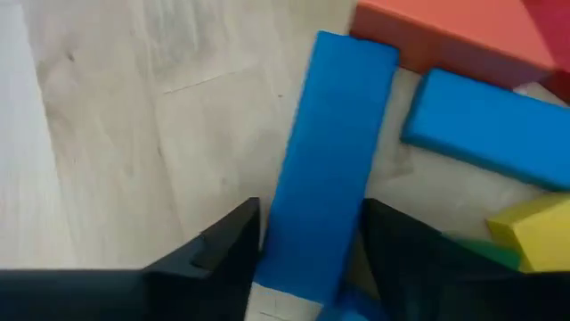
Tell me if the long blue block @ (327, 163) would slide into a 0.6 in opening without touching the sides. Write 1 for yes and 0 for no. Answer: 0
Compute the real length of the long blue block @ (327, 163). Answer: approx. 3.3 in
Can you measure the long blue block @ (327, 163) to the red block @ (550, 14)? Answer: approx. 3.6 in
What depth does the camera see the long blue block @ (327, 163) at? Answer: approx. 3.6 in
